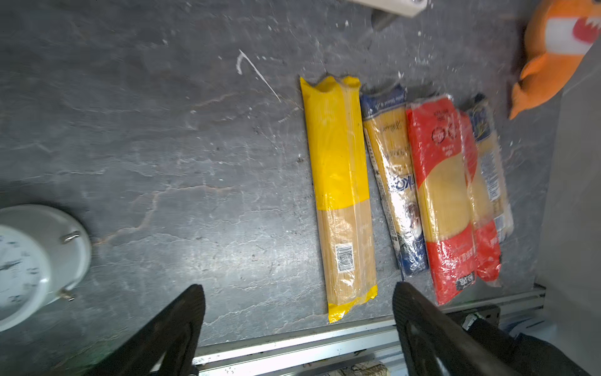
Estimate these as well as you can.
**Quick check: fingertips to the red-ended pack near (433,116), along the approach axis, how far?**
Along the tool axis, the red-ended pack near (433,116) sits beyond the tool tip by 0.23 metres.

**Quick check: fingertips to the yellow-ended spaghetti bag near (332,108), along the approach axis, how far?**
Along the tool axis, the yellow-ended spaghetti bag near (332,108) sits beyond the tool tip by 0.21 metres.

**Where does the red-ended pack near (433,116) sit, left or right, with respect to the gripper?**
The side of the gripper that the red-ended pack near (433,116) is on is the right.

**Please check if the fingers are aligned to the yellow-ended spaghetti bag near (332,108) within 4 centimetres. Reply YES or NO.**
NO

